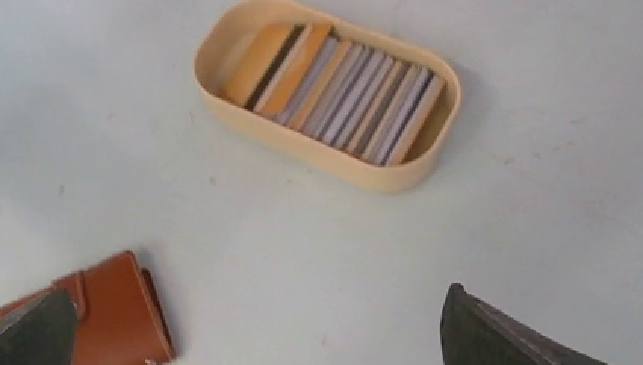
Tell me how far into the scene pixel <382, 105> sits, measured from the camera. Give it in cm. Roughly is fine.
46cm or so.
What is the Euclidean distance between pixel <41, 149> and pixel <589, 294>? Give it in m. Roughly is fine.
Roughly 0.41m.
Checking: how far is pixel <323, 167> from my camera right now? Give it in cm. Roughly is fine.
Roughly 47cm from the viewpoint.
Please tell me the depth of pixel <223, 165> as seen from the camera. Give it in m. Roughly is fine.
0.48m from the camera.
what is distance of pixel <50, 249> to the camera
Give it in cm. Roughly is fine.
It's roughly 46cm from the lens.
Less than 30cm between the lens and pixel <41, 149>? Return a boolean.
False
